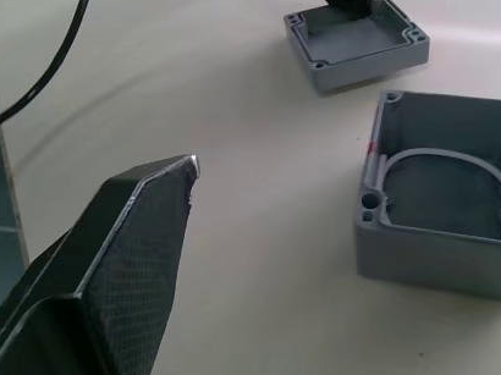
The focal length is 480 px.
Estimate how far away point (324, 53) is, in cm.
29.7
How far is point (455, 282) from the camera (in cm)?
19.3
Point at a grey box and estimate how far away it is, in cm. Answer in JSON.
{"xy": [435, 246], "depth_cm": 17.4}
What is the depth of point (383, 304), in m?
0.197
